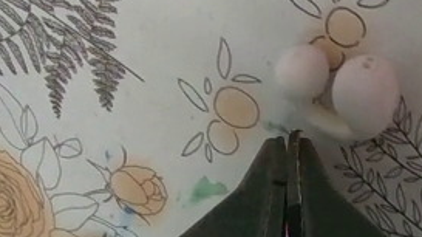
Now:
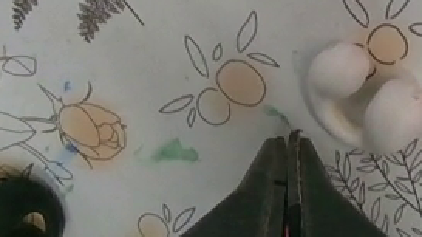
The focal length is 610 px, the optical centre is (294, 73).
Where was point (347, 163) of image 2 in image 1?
[355, 157]
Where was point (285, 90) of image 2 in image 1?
[274, 102]
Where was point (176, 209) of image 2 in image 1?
out of view
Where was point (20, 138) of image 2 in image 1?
[90, 212]
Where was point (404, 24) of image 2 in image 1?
[351, 2]
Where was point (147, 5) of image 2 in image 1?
[141, 63]
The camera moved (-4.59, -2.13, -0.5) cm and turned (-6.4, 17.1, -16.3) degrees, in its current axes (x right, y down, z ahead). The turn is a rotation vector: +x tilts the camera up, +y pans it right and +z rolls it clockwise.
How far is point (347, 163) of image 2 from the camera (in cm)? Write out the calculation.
In image 1: (355, 157)
Lens distortion: small
Corrected for the turn = (355, 157) rotated by (6.4, -17.1, 16.3) degrees = (157, 77)
Shift in x = 157 − 347 = -190 px
Pixels from centre = 157 − 294 = -137 px
Depth = (focal length × move right − pixels from centre × move ahead) / shift = (610 × (-4.59) − (-137) × (-0.5)) / (-190) = (-2799.9 − 68.5) / (-190) = -2868.4 / (-190) = 15.1 cm
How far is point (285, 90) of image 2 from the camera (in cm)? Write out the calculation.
In image 1: (274, 102)
Lens distortion: small
Corrected for the turn = (274, 102) rotated by (6.4, -17.1, 16.3) degrees = (88, 0)
Shift in x = 88 − 285 = -197 px
Pixels from centre = 88 − 294 = -206 px
Depth = (focal length × move right − pixels from centre × move ahead) / shift = (610 × (-4.59) − (-206) × (-0.5)) / (-197) = (-2799.9 − 103) / (-197) = -2902.9 / (-197) = 14.7 cm
